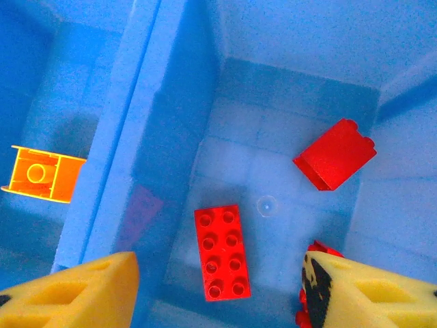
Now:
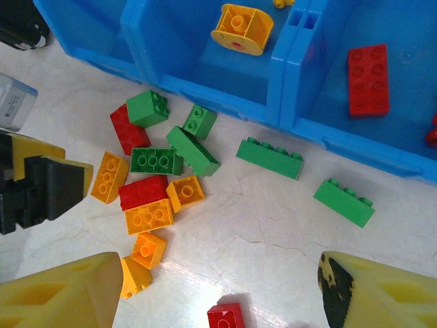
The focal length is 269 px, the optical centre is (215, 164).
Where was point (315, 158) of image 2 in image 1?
out of view
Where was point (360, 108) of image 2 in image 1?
[215, 296]
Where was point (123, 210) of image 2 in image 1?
out of view
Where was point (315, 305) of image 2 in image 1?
out of view
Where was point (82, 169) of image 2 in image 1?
out of view
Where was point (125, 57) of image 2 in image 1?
out of view
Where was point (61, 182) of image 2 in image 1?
out of view
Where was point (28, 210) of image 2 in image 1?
out of view
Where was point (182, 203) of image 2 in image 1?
out of view
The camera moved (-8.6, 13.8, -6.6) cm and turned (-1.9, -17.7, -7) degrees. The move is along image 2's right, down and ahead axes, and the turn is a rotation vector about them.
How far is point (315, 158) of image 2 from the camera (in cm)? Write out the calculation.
Same point in image 1: out of view, so can't triangulate
Depth ≈ 27.7 cm
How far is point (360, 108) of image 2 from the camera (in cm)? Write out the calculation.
Same point in image 1: (215, 296)
Lens distortion: small
With the camera's turn undone = (215, 296) rotated by (1.9, 17.7, 7) degrees = (283, 294)
Parallax in y = 294 − 108 = 186 px
Pixels from centre = 294 − 164 = 130 px
Depth = (focal length × move down − pixels from centre × move ahead) / parallax = (269 × 13.8 − 130 × (-6.6)) / 186 = (3712.2 − (-858)) / 186 = 4570.2 / 186 = 24.6 cm
